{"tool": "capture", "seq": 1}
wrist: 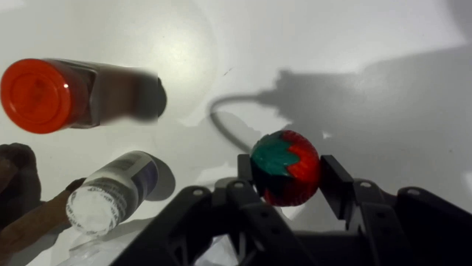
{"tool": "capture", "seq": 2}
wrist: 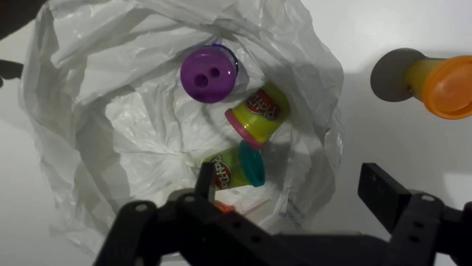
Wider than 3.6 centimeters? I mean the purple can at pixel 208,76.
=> Yes.
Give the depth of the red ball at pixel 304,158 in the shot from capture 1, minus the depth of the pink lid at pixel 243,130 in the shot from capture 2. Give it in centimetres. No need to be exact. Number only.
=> -9
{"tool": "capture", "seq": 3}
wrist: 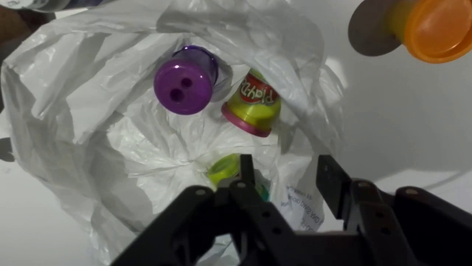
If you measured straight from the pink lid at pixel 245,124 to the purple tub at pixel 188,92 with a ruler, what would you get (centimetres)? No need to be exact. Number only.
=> 5
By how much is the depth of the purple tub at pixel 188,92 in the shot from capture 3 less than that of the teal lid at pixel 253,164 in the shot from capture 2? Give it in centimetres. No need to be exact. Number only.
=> 5
